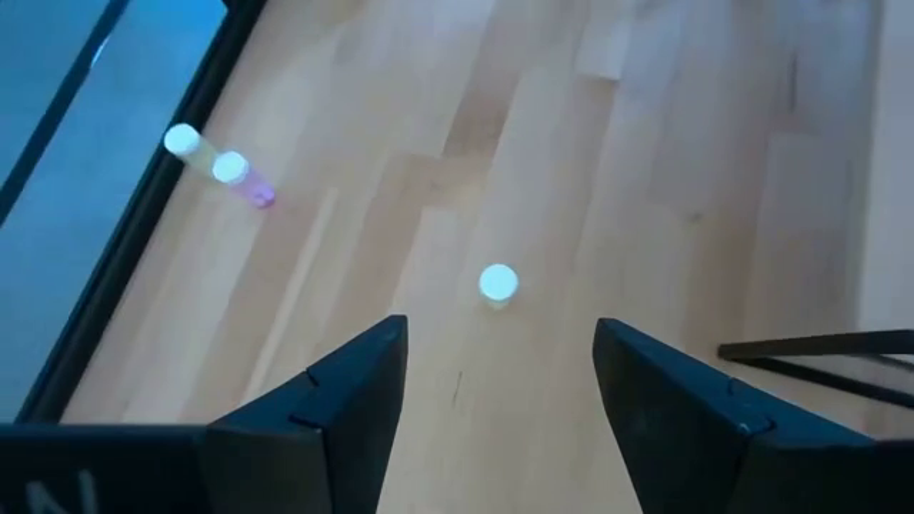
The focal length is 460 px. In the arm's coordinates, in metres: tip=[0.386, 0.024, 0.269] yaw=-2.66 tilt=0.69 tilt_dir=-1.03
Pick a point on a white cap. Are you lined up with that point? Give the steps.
White cap: pixel (230, 166)
Spot straight below the gripper: (494, 401)
Gap right in the picture ≈ -0.210 m
Gap up in the picture ≈ 0.181 m
Picture right, in the arm's axes = (cos(yaw), sin(yaw)) = (cos(-2.66), sin(-2.66)) = (-0.886, -0.463)
Picture up, in the arm's axes = (-sin(yaw), cos(yaw)) = (0.463, -0.886)
Move = gap right · picture right + gap up · picture up = -0.210 · (-0.886, -0.463) + 0.181 · (0.463, -0.886) = (0.270, -0.063) m
Target = tip + move = (0.386, 0.024) + (0.270, -0.063) = (0.656, -0.039) m
Distance to move = √(0.270² + (-0.063)²) = 0.277 m
Lined up (within 0.02 m)? 0.277 ≥ 0.02, so no
